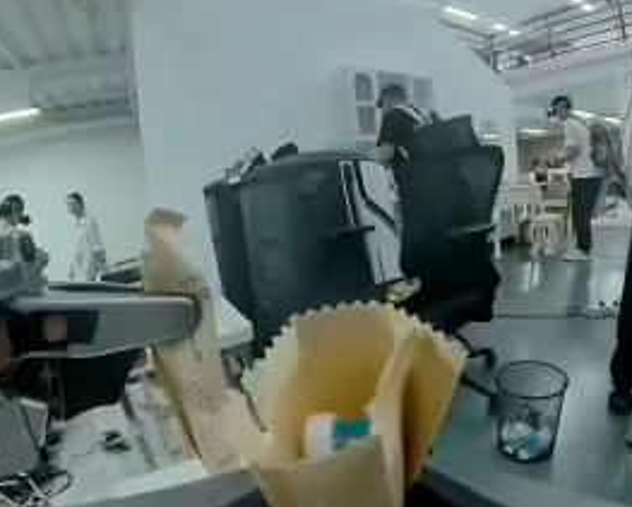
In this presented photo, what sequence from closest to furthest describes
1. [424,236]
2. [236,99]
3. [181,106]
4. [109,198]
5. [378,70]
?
1. [424,236]
2. [181,106]
3. [236,99]
4. [378,70]
5. [109,198]

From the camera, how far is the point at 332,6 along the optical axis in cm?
285.1

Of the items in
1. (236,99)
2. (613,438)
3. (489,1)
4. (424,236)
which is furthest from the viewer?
(489,1)

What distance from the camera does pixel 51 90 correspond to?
12.177ft

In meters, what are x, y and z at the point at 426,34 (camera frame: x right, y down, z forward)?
(1.088, -2.305, 3.390)

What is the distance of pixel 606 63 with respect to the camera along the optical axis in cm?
423.6

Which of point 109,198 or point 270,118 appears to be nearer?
point 270,118

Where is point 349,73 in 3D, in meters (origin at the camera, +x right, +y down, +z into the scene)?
(0.249, -1.494, 2.856)

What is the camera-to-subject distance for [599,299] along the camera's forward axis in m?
2.064

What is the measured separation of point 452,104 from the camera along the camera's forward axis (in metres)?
3.541

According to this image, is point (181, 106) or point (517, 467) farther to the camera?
point (181, 106)

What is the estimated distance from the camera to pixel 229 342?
1.199 metres

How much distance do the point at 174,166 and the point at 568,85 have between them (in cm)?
633.0

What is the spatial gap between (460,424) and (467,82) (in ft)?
12.337

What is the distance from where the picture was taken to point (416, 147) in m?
1.578

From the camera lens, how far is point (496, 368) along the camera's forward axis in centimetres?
154.5

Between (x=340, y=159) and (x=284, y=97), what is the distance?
1322mm

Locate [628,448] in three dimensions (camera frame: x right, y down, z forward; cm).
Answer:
(102.8, 65.2, 85.1)

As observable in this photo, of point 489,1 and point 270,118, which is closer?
point 270,118

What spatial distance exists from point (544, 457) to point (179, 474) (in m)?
1.093

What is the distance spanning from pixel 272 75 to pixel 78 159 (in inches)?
131.58

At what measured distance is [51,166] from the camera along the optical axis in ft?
13.969

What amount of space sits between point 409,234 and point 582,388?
103.8 centimetres
